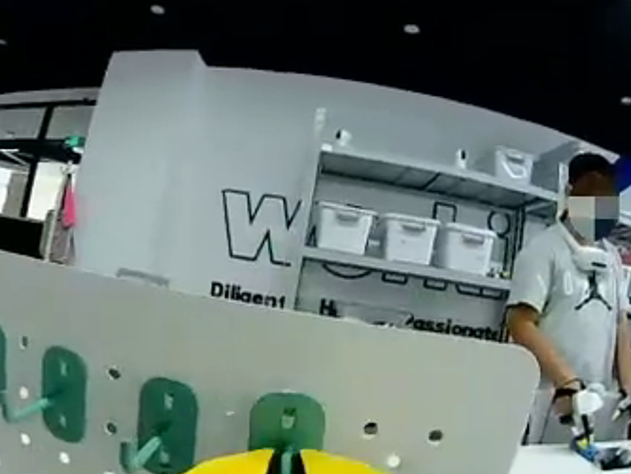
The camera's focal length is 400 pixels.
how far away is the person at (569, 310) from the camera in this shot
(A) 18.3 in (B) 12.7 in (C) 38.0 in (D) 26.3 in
(C)
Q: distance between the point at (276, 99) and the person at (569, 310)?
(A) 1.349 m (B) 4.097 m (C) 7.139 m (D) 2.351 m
(D)
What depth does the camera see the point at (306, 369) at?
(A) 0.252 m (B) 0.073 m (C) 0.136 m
(C)
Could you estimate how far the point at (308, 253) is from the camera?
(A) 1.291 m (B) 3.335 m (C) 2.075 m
(C)
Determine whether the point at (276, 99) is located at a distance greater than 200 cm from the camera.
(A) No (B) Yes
(B)
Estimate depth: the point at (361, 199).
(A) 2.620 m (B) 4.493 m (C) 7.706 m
(A)
